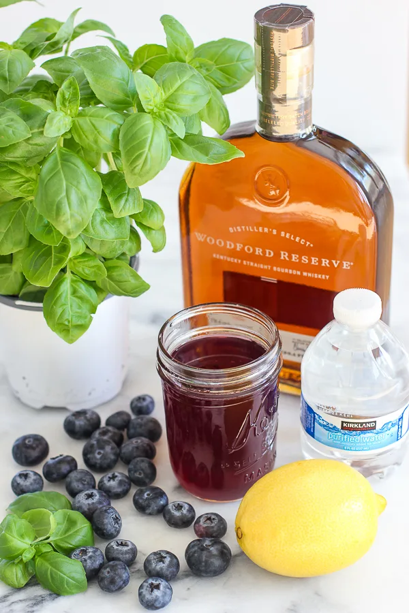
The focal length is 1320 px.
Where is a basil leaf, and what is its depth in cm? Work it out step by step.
Position in the image: (67, 192)
Opposite edges: (63, 148), (71, 238)
Size in the image = √((71 − 63)² + (238 − 148)²) = 90 px
True size ≈ 5.0 cm
Depth = focal length × true size / size in the image = 1320 × 5.0 / 90 = 73.3 cm
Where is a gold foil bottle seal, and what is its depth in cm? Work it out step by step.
Position in the image: (284, 69)
Opposite edges: (284, 4), (284, 137)
Size in the image = 137 − 4 = 133 px
True size ≈ 8.1 cm
Depth = focal length × true size / size in the image = 1320 × 8.1 / 133 = 80.4 cm
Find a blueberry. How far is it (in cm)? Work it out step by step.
Position in the image: (208, 557)
Opposite edges: (185, 557), (231, 556)
Size in the image = √((231 − 185)² + (557 − 556)²) = 46 px
True size ≈ 2.7 cm
Depth = focal length × true size / size in the image = 1320 × 2.7 / 46 = 77.5 cm
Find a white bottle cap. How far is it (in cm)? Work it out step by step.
Position in the image: (357, 308)
Opposite edges: (334, 306), (381, 309)
Size in the image = √((381 − 334)² + (309 − 306)²) = 47 px
True size ≈ 2.8 cm
Depth = focal length × true size / size in the image = 1320 × 2.8 / 47 = 78.6 cm
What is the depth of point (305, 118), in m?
0.825
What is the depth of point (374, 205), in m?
0.835
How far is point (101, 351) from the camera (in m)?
0.881
